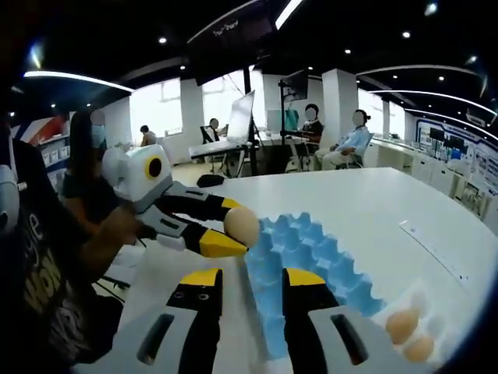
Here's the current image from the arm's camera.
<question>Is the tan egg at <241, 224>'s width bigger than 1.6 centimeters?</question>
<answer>Yes.</answer>
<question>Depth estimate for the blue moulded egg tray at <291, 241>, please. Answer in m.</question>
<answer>0.252 meters.</answer>
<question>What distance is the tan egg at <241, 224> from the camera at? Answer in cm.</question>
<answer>16.4 centimeters.</answer>
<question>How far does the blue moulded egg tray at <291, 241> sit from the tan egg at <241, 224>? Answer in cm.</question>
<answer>12.4 centimeters.</answer>
